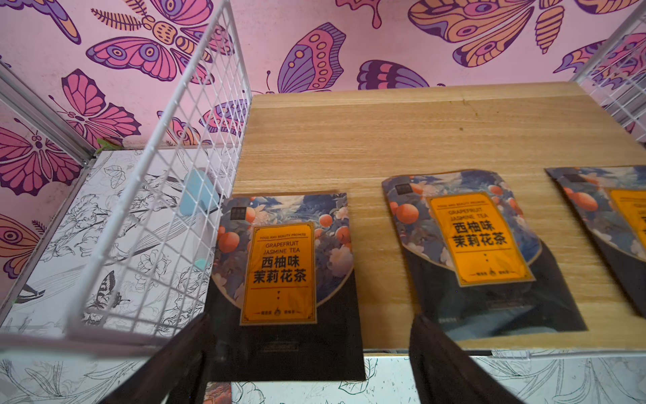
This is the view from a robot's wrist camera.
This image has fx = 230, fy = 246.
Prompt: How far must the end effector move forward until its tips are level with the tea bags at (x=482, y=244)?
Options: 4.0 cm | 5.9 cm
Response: 4.0 cm

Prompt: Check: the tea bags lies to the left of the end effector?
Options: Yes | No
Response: No

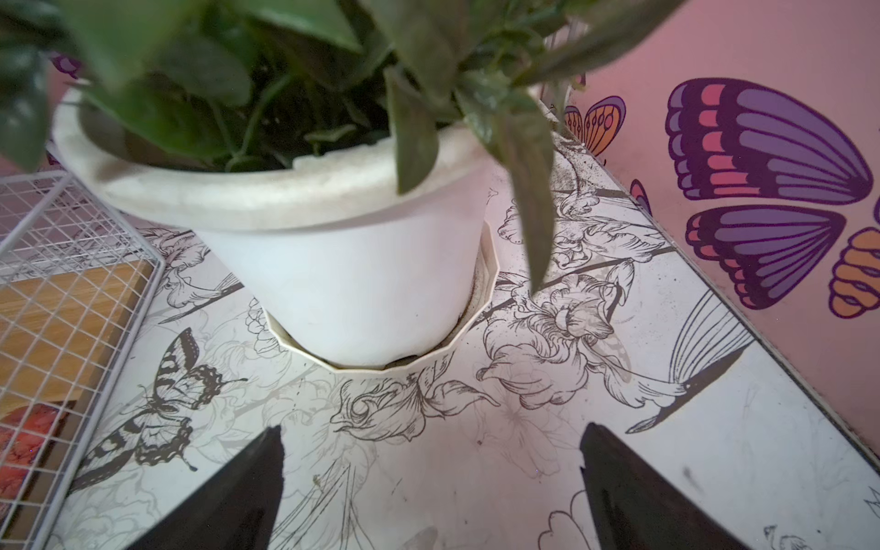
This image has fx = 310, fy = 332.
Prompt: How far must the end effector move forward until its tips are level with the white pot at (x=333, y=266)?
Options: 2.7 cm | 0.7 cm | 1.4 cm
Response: 2.7 cm

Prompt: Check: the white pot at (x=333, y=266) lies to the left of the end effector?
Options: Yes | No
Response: Yes

